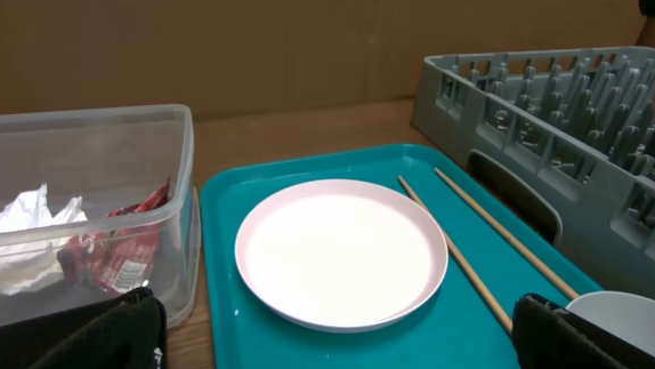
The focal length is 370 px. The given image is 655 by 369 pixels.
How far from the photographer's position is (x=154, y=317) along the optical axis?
3.76 inches

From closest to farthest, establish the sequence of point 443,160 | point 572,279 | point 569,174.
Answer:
point 572,279 → point 569,174 → point 443,160

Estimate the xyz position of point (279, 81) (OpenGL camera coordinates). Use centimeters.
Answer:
(-7.8, 16.6, -59.7)

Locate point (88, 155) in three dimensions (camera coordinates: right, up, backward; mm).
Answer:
(-234, 28, -366)

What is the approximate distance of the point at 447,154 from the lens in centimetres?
51.3

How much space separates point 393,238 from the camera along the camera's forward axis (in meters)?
0.358

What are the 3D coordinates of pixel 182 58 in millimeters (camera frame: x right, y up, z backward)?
(-211, 182, -537)

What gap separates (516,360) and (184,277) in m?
0.244

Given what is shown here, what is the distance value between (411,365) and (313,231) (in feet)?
0.494

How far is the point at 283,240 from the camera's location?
353 mm

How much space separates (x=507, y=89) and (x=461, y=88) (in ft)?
0.594

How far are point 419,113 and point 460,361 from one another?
1.304 feet

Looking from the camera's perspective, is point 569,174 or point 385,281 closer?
point 385,281

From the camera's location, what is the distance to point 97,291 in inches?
9.74

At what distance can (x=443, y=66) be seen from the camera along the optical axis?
56.6 cm

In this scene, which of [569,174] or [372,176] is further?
[372,176]

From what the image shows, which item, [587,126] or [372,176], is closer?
[372,176]

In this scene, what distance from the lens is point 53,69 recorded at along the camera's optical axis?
50.0 cm

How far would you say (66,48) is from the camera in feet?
1.611

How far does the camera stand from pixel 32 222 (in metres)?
0.310

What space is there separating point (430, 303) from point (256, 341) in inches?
5.55

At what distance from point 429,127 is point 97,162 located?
0.427 metres

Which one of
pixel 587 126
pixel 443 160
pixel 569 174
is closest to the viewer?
pixel 569 174
